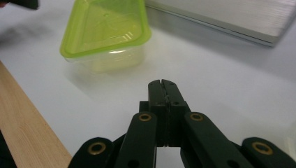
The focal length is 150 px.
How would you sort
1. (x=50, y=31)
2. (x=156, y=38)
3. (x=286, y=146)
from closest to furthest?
(x=286, y=146) < (x=156, y=38) < (x=50, y=31)

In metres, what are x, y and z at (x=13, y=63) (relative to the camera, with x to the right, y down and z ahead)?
(-0.239, -0.036, 0.268)

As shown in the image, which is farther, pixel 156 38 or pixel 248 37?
pixel 156 38

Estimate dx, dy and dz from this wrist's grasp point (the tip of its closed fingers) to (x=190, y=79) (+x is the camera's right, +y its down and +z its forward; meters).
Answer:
(0.044, -0.012, 0.075)

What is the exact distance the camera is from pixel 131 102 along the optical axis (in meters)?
0.187

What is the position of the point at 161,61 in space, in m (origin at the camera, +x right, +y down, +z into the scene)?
(0.019, -0.030, 0.210)

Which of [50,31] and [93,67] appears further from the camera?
[50,31]

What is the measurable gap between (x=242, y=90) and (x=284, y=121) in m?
0.045

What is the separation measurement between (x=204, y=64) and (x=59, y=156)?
0.695 ft

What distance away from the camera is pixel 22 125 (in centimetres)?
21.7

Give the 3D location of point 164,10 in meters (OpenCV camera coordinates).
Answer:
(0.030, -0.127, 0.262)

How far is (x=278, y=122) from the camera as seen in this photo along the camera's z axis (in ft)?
0.473

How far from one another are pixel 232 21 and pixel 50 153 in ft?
0.958

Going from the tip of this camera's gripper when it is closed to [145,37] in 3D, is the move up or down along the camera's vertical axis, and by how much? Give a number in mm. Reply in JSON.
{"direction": "up", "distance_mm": 59}

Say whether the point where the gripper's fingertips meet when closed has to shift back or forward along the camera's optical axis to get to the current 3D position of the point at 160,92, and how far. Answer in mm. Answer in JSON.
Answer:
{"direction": "back", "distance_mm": 19}

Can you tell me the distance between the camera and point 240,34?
0.667ft

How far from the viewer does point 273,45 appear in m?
0.186

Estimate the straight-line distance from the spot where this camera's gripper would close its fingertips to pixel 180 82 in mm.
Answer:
82

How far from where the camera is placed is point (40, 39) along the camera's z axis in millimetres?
293

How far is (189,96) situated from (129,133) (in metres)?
0.128

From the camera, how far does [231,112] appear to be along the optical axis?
6.19 inches

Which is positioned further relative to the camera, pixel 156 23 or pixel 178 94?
pixel 156 23

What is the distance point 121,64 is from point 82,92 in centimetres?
6.7

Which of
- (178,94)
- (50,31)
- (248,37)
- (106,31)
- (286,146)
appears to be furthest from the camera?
(50,31)

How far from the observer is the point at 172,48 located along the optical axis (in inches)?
8.65

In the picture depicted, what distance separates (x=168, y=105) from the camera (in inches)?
3.20
